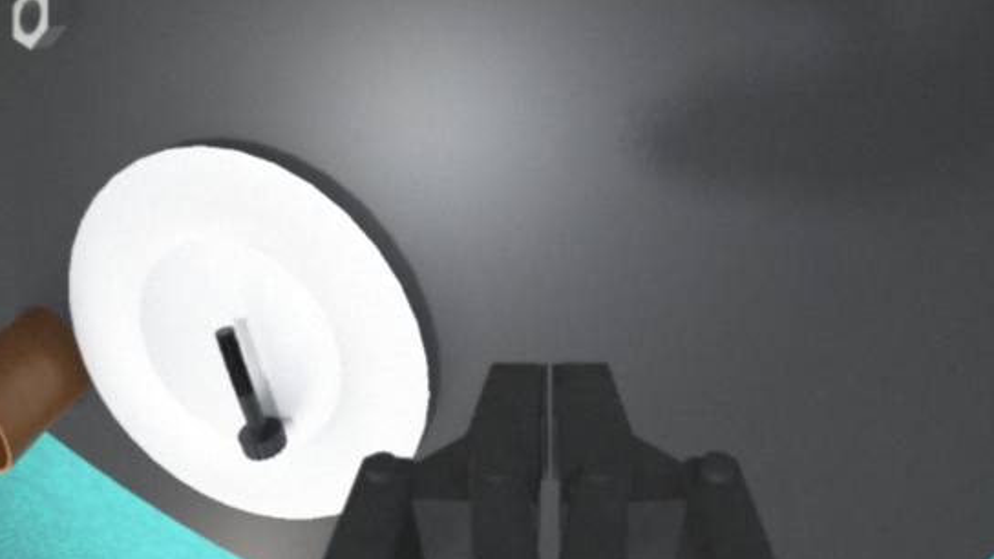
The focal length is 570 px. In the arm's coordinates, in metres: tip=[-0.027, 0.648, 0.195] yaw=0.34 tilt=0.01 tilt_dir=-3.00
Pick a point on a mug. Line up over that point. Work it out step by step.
Mug: pixel (17, 388)
Spot straight below the gripper: (553, 180)
Offset right in the picture ≈ -0.316 m
Offset up in the picture ≈ -0.083 m
Picture right, in the arm's axes = (cos(yaw), sin(yaw)) = (cos(0.34), sin(0.34)) = (0.943, 0.333)
Picture up, in the arm's axes = (-sin(yaw), cos(yaw)) = (-0.333, 0.943)
Move = offset right × picture right + offset up × picture up = -0.316 × (0.943, 0.333) + (-0.083) × (-0.333, 0.943) = (-0.270, -0.183) m
Target = tip + move = (-0.027, 0.648) + (-0.270, -0.183) = (-0.297, 0.465) m
Length of the move = √((-0.270)² + (-0.183)²) = 0.326 m
Lined up to begin with (within 0.02 m)? 0.326 ≥ 0.02, so no
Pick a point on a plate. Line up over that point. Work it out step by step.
Plate: pixel (284, 307)
Spot straight below the gripper: (553, 180)
Offset right in the picture ≈ -0.138 m
Offset up in the picture ≈ -0.060 m
Picture right, in the arm's axes = (cos(yaw), sin(yaw)) = (cos(0.34), sin(0.34)) = (0.943, 0.333)
Picture up, in the arm's axes = (-sin(yaw), cos(yaw)) = (-0.333, 0.943)
Move = offset right × picture right + offset up × picture up = -0.138 × (0.943, 0.333) + (-0.060) × (-0.333, 0.943) = (-0.110, -0.103) m
Target = tip + move = (-0.027, 0.648) + (-0.110, -0.103) = (-0.137, 0.545) m
Length of the move = √((-0.110)² + (-0.103)²) = 0.151 m
Lined up to begin with (within 0.02 m)? 0.151 ≥ 0.02, so no
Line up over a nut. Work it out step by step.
Nut: pixel (50, 15)
Spot straight below the gripper: (553, 180)
Offset right in the picture ≈ -0.260 m
Offset up in the picture ≈ 0.115 m
Picture right, in the arm's axes = (cos(yaw), sin(yaw)) = (cos(0.34), sin(0.34)) = (0.943, 0.333)
Picture up, in the arm's axes = (-sin(yaw), cos(yaw)) = (-0.333, 0.943)
Move = offset right × picture right + offset up × picture up = -0.260 × (0.943, 0.333) + 0.115 × (-0.333, 0.943) = (-0.283, 0.022) m
Target = tip + move = (-0.027, 0.648) + (-0.283, 0.022) = (-0.310, 0.670) m
Length of the move = √((-0.283)² + 0.022²) = 0.284 m
Lined up to begin with (within 0.02 m)? 0.284 ≥ 0.02, so no
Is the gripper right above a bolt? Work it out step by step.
Bolt: pixel (258, 430)
Spot straight below the gripper: (553, 180)
Offset right in the picture ≈ -0.164 m
Offset up in the picture ≈ -0.127 m
Picture right, in the arm's axes = (cos(yaw), sin(yaw)) = (cos(0.34), sin(0.34)) = (0.943, 0.333)
Picture up, in the arm's axes = (-sin(yaw), cos(yaw)) = (-0.333, 0.943)
Move = offset right × picture right + offset up × picture up = -0.164 × (0.943, 0.333) + (-0.127) × (-0.333, 0.943) = (-0.112, -0.174) m
Target = tip + move = (-0.027, 0.648) + (-0.112, -0.174) = (-0.139, 0.474) m
Length of the move = √((-0.112)² + (-0.174)²) = 0.207 m
Lined up (within 0.02 m)? 0.207 ≥ 0.02, so no
